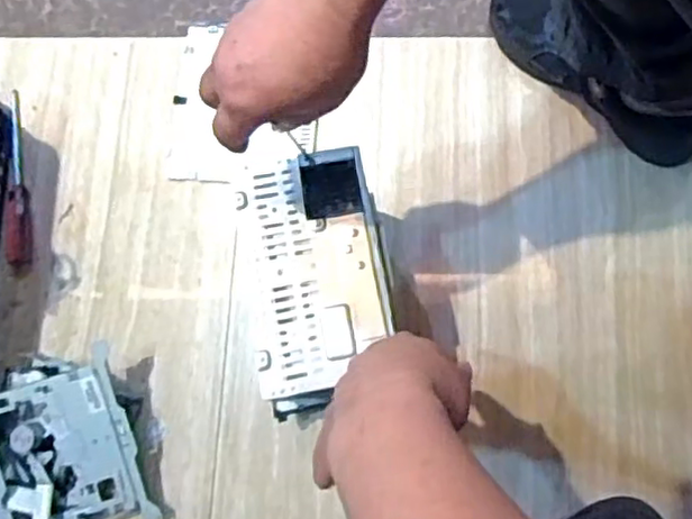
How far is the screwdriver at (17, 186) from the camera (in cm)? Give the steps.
Opposite edges: (18, 91), (18, 272)
Actual size across the view ~ 19.1 cm
Apparent size = 272 - 91 = 181 px
Focal length ~ 710 px
Depth = focal length * actual size / apparent size = 710 * 19.1 / 181 = 74.9 cm
